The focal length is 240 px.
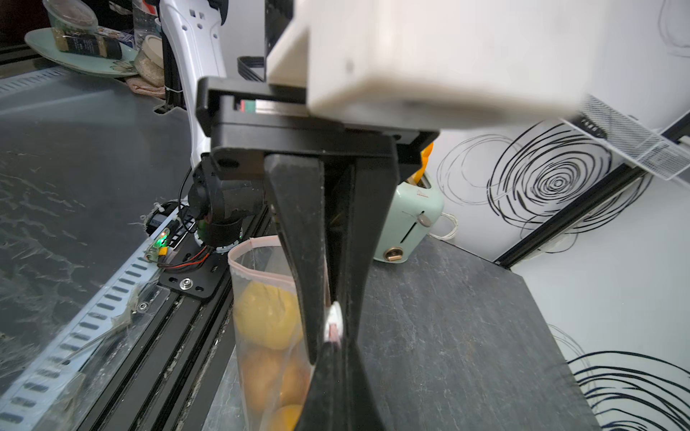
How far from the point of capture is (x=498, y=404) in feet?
1.34

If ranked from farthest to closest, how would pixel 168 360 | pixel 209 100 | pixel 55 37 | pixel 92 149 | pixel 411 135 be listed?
pixel 55 37
pixel 92 149
pixel 168 360
pixel 411 135
pixel 209 100

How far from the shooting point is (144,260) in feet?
1.08

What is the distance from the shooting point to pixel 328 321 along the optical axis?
0.319 ft

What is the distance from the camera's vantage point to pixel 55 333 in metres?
0.25

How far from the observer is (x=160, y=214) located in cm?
38.3

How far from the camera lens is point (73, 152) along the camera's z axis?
0.39m

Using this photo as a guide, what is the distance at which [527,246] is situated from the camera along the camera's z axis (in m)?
0.71

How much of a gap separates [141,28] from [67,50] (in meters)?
0.16

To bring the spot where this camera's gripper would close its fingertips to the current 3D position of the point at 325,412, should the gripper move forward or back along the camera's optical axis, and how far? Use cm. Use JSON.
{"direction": "back", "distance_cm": 3.4}

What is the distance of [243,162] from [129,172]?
1.486ft

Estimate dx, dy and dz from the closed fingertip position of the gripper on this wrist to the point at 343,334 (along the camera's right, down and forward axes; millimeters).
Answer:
(1, -5, 2)

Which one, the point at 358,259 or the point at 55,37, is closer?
the point at 358,259

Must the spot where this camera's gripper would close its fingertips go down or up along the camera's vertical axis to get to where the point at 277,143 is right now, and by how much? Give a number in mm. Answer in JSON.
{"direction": "up", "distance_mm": 74}

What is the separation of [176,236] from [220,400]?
0.712ft

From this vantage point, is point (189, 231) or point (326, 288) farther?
point (189, 231)

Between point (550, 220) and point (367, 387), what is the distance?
2.720 feet

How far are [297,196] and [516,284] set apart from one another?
79.9 cm

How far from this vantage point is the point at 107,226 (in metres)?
0.34

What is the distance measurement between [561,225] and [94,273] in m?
0.97

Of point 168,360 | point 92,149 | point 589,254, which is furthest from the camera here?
point 589,254

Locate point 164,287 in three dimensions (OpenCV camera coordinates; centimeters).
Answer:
(-23.1, 9.0, 32.0)

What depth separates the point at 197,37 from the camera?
0.938ft

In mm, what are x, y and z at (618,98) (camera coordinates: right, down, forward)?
(552, -214, 475)

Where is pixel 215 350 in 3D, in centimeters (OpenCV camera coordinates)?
(-15.6, 16.1, 30.6)

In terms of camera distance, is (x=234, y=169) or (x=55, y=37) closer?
(x=234, y=169)

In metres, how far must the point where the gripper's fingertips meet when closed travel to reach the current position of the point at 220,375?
0.27
